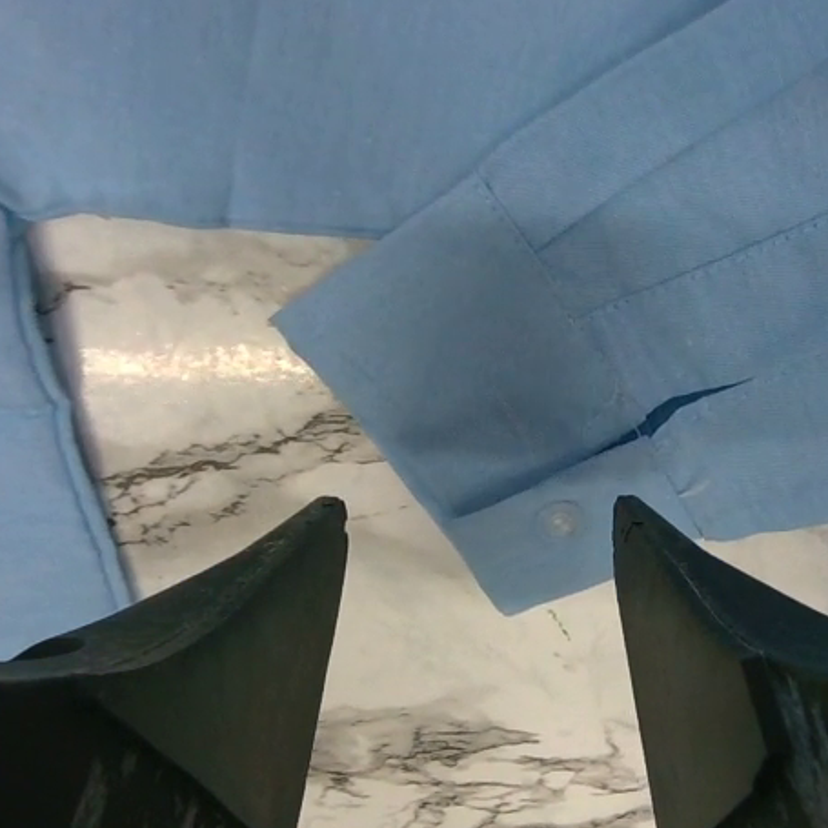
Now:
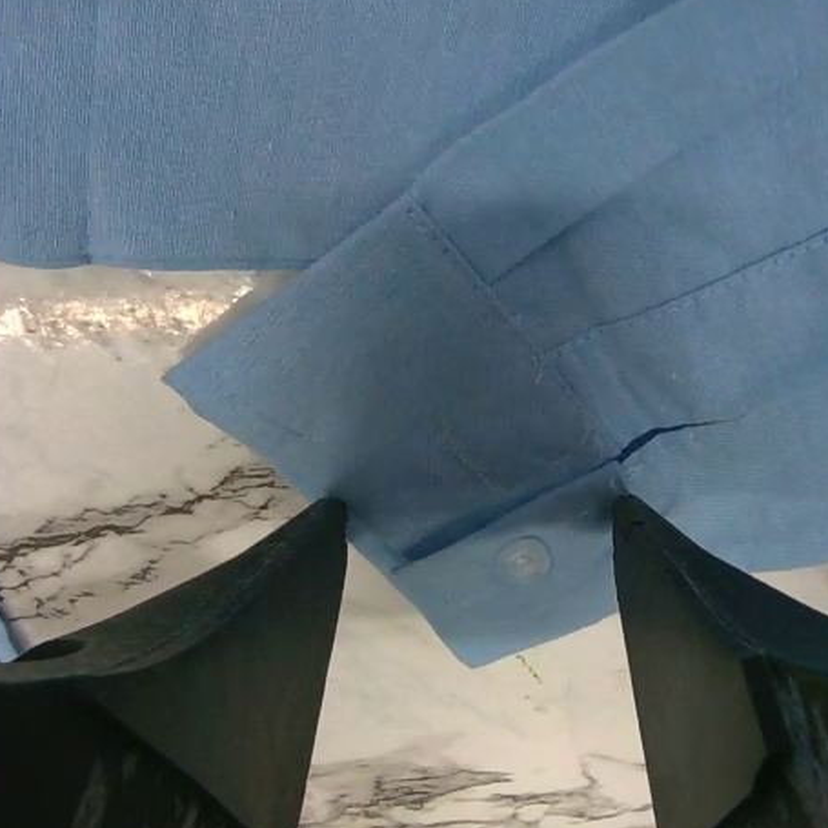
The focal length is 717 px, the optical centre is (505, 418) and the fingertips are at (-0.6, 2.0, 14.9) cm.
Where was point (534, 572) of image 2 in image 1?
[569, 532]
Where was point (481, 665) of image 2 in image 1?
[517, 616]
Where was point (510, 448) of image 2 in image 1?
[549, 407]
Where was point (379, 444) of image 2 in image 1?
[437, 395]
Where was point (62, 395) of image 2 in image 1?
[187, 340]
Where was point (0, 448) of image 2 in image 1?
[132, 386]
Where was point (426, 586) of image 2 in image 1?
[472, 539]
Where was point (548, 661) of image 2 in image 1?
[577, 618]
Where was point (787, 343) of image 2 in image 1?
[784, 313]
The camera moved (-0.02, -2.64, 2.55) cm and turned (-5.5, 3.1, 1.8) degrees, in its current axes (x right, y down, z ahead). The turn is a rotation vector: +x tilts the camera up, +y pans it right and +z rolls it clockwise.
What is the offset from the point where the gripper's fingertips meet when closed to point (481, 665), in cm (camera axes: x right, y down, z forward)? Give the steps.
Same point in image 1: (517, 616)
Lens distortion: small
Without the rotation = (517, 616) rotated by (5.5, -3.1, -1.8) degrees = (483, 544)
Disparity in y = 544 − 665 = -121 px
Pixels from centre = 544 − 418 = 126 px
Depth = (focal length × move down − pixels from centre × move ahead) / disparity = (717 × (-2.64) − 126 × 2.55) / (-121) = (-1892.88 − 321.3) / (-121) = -2214.18 / (-121) = 18.3 cm
Right of the camera = (x − centre x) × depth / focal length = (481 − 505) × 18.3 / 717 = -0.6 cm
Down from the camera = (y − centre y) × depth / focal length = (665 − 418) × 18.3 / 717 = 6.3 cm
Offset = (right, down, depth) − fingertips = (-0.6, 6.3, 18.3) − (-0.6, 2.0, 14.9) = (0.0, 4.3, 3.4) cm
Would the fingertips close on that exact spot? no
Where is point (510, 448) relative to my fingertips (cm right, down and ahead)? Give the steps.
Same point in image 1: (549, 407)
Lens distortion: small
Without the rotation = (549, 407) rotated by (5.5, -3.1, -1.8) degrees = (509, 337)
Disparity in y = 337 − 448 = -111 px
Pixels from centre = 337 − 418 = -81 px
Depth = (focal length × move down − pixels from centre × move ahead) / disparity = (717 × (-2.64) − (-81) × 2.55) / (-111) = (-1892.88 − (-206.55)) / (-111) = -1686.33 / (-111) = 15.2 cm
Right of the camera = (x − centre x) × depth / focal length = (510 − 505) × 15.2 / 717 = 0.1 cm
Down from the camera = (y − centre y) × depth / focal length = (448 − 418) × 15.2 / 717 = 0.6 cm
Offset = (right, down, depth) − fingertips = (0.1, 0.6, 15.2) − (-0.6, 2.0, 14.9) = (0.7, -1.4, 0.3) cm
Would the fingertips close on that exact spot? maybe
